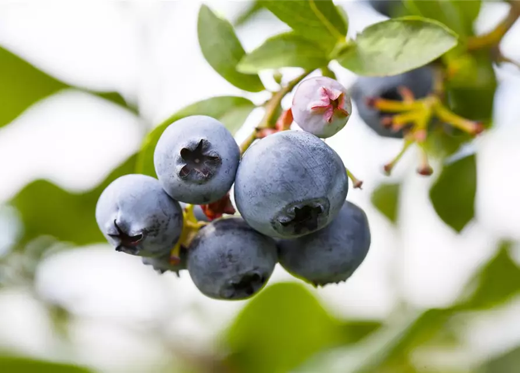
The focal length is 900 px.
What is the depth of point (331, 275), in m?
0.14
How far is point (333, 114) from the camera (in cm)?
13.3
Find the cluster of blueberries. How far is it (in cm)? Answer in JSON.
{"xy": [261, 193], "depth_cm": 12.9}
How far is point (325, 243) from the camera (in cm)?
14.3
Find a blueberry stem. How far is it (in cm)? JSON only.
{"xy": [271, 111], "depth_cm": 14.7}
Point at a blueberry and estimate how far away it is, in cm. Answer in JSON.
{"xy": [290, 184], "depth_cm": 12.8}
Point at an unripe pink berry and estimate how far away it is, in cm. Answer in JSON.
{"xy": [321, 106], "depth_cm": 13.3}
